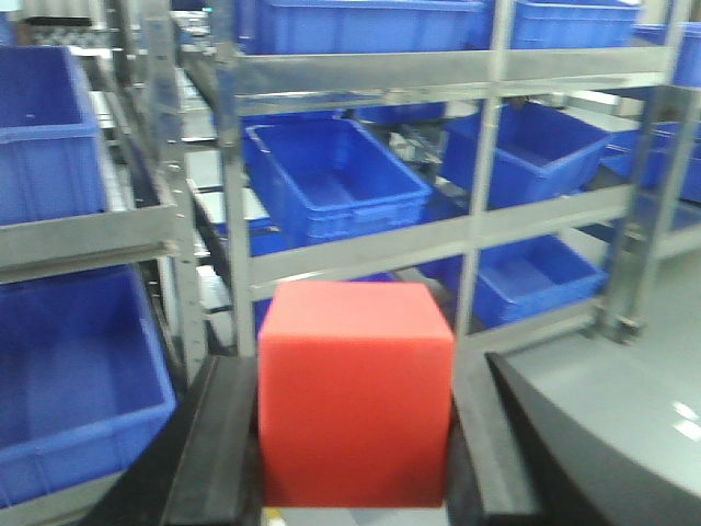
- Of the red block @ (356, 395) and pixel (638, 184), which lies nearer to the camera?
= red block @ (356, 395)
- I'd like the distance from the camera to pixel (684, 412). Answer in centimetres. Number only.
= 176.3
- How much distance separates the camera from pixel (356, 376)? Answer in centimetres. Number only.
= 10.3
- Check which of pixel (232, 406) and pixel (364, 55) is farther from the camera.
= pixel (364, 55)
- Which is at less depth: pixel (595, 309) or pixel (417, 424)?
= pixel (417, 424)
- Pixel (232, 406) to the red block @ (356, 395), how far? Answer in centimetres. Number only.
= 2.3
